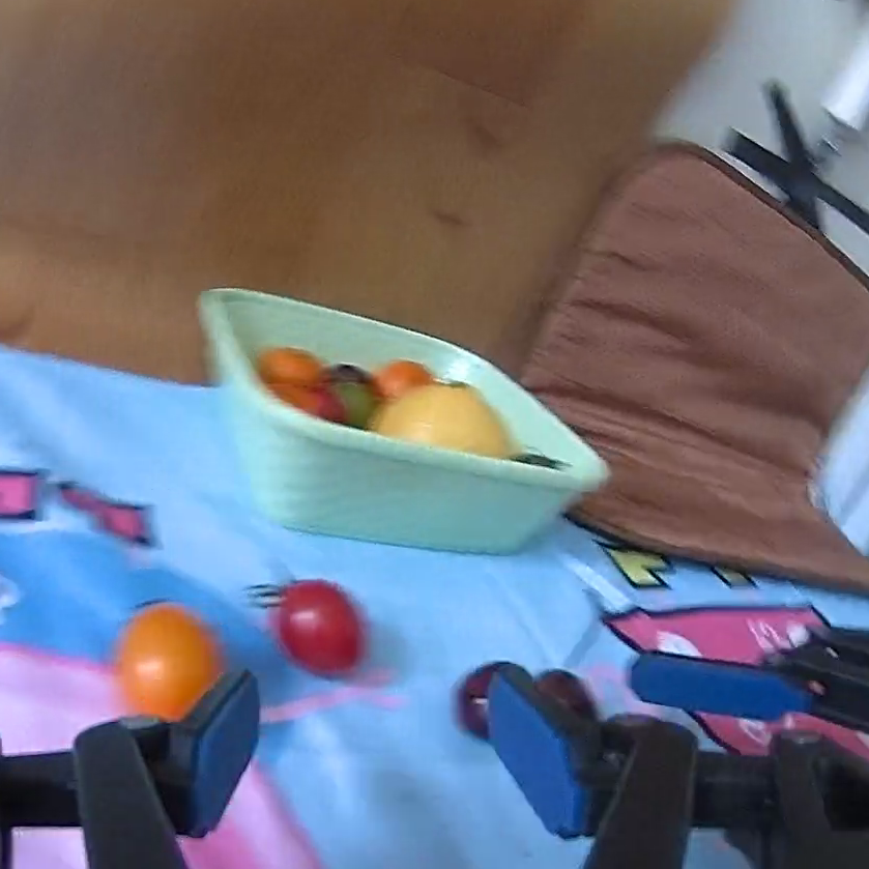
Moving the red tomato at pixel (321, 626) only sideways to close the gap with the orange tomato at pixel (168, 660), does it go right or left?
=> Left
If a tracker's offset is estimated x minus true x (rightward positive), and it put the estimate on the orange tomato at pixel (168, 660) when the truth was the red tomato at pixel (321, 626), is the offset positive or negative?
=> Negative
